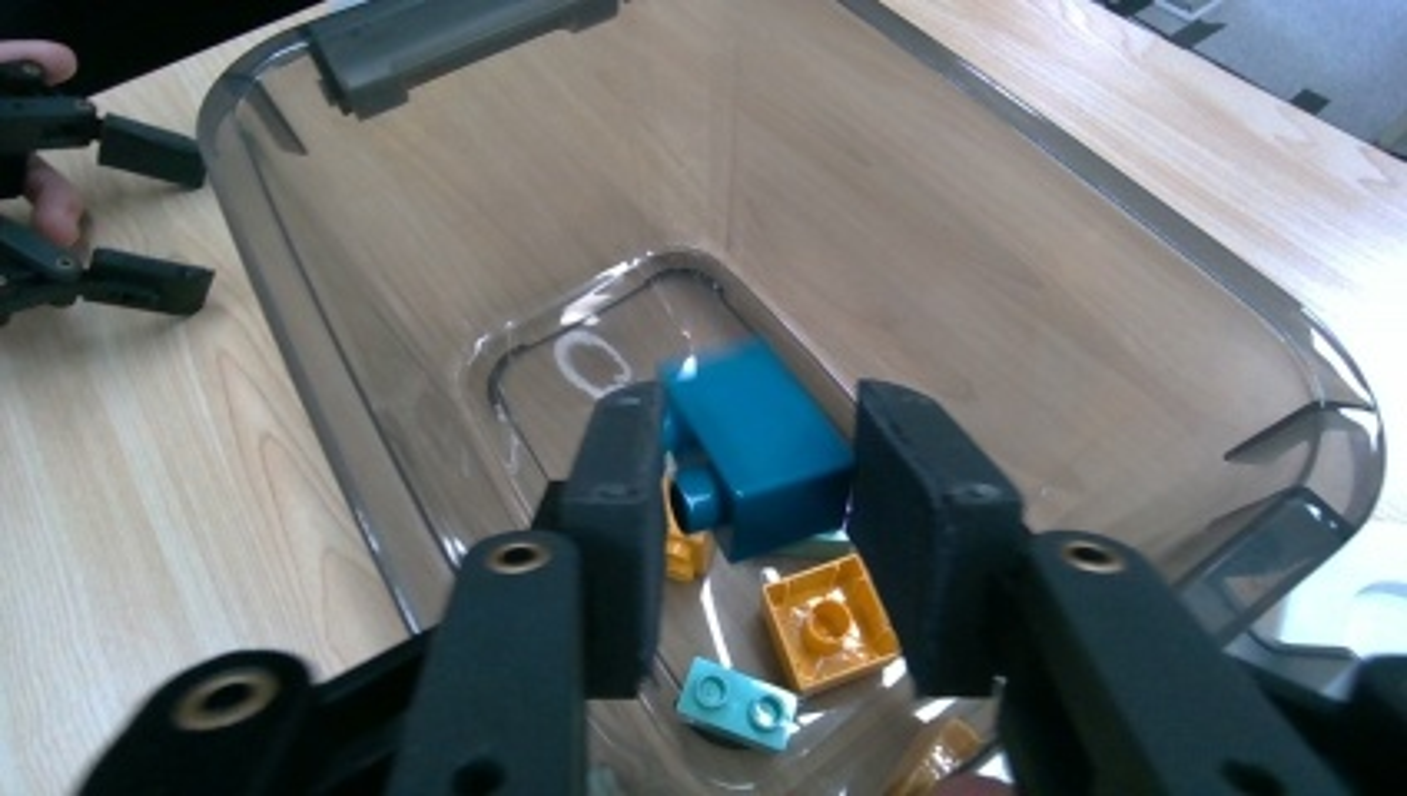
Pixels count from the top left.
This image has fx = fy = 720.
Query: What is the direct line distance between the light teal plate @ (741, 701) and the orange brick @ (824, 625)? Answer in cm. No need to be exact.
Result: 3 cm
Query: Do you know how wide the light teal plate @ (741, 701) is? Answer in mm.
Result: 20 mm
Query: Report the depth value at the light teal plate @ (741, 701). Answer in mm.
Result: 204 mm
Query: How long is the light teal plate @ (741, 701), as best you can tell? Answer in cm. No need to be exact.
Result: 3 cm
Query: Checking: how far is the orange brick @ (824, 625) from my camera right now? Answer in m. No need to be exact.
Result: 0.22 m
